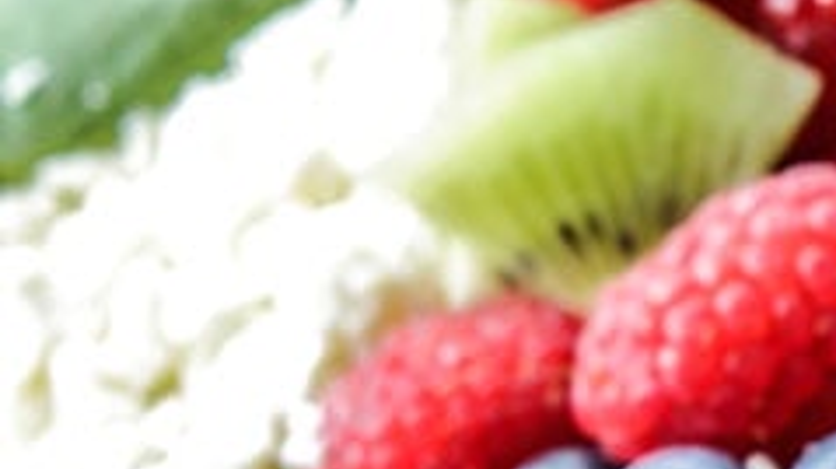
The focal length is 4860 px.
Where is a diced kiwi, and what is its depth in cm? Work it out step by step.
Pixel: (603, 138)
Edge pixels: (428, 215), (799, 61)
Apparent size = √((799 − 428)² + (215 − 61)²) = 402 px
Physical size ≈ 2.7 cm
Distance from the camera = focal length × physical size / apparent size = 4860 × 2.7 / 402 = 32.6 cm
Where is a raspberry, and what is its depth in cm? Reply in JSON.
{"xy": [753, 323], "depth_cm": 31.3}
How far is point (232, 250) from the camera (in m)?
0.338
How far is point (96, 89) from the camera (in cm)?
35.0
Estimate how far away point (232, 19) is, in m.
0.356
